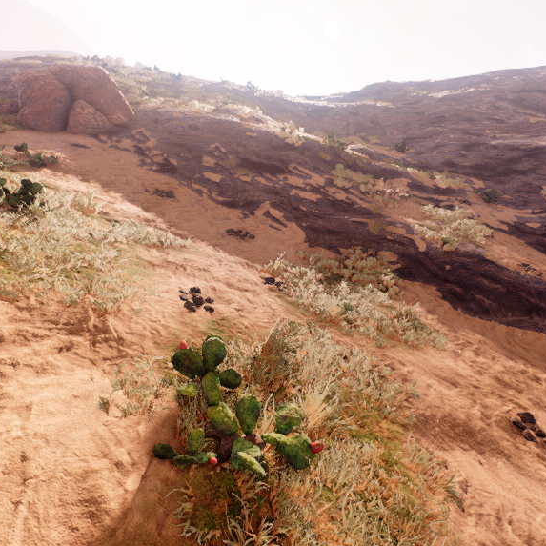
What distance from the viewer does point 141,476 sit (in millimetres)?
1532

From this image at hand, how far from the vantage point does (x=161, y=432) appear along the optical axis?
1.78 metres

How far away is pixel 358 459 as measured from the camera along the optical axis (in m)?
1.97

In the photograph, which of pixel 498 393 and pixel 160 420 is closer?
pixel 160 420

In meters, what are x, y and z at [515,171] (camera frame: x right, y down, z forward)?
(10.11, -4.24, 12.51)

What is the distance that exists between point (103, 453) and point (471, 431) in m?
2.99

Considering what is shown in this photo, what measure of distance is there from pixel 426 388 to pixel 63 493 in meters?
3.20

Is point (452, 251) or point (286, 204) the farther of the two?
point (286, 204)

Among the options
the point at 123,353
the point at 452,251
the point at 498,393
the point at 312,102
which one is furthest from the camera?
the point at 312,102

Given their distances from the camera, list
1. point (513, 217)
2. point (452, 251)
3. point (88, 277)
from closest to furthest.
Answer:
point (88, 277) < point (452, 251) < point (513, 217)

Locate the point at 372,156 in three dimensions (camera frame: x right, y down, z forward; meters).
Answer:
(4.64, -5.47, 14.08)

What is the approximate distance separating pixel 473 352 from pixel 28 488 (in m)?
5.11

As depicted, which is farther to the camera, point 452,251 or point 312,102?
point 312,102

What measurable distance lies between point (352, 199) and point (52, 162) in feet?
26.2

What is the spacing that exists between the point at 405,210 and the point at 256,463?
30.7 ft

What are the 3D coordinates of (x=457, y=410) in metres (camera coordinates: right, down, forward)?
(1.83, 1.36, 3.04)

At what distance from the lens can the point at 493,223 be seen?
906 centimetres

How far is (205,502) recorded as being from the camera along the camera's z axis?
150 centimetres

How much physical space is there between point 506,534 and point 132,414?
2.37 metres

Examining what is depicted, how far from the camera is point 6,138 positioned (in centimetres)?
868

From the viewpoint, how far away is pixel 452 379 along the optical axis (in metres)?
3.60

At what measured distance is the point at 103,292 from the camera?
289 cm

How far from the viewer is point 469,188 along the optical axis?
11.7 metres
